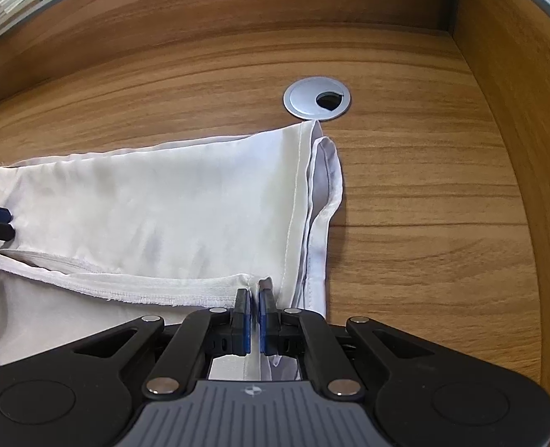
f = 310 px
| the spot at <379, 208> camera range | 7.5 inches |
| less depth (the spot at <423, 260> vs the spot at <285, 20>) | the spot at <423, 260> |
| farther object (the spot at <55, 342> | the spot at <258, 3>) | the spot at <258, 3> |
